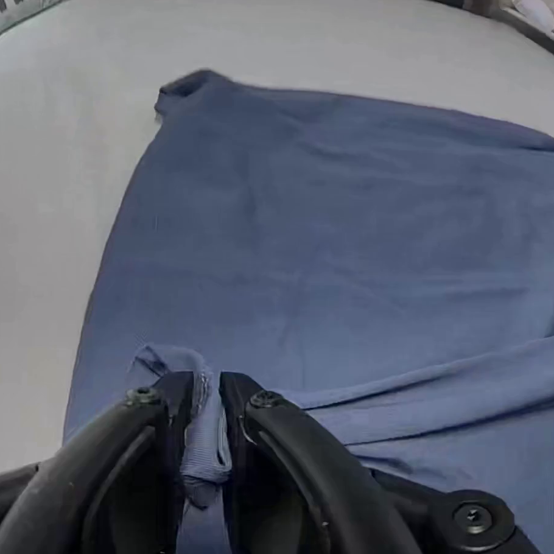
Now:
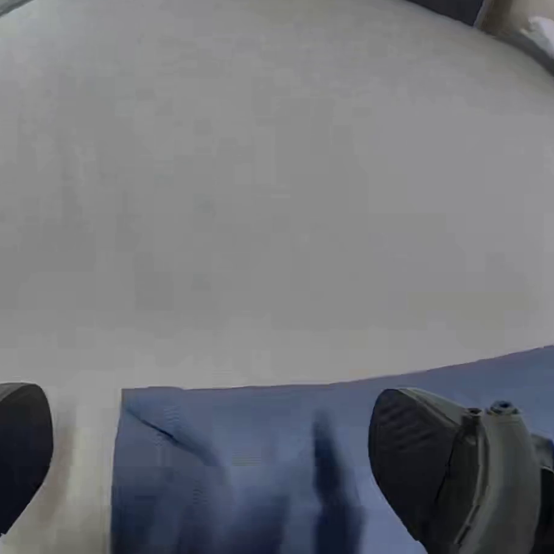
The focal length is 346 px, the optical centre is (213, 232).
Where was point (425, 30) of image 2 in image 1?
[390, 4]
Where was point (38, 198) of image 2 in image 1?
[33, 133]
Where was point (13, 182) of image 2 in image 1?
[14, 128]
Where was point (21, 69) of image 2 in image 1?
[23, 64]
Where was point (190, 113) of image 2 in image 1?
[155, 71]
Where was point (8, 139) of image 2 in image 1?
[12, 106]
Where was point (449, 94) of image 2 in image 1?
[401, 44]
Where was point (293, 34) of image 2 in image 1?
[254, 15]
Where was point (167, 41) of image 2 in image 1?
[143, 31]
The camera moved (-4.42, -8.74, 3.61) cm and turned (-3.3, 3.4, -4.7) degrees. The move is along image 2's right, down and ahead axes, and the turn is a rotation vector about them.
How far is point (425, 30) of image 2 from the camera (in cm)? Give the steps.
Same point in image 1: (390, 4)
Lens distortion: too large to triangulate
Estimated depth ≈ 56.9 cm
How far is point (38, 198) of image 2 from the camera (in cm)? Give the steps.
Same point in image 1: (33, 133)
Lens distortion: too large to triangulate
Estimated depth ≈ 20.8 cm
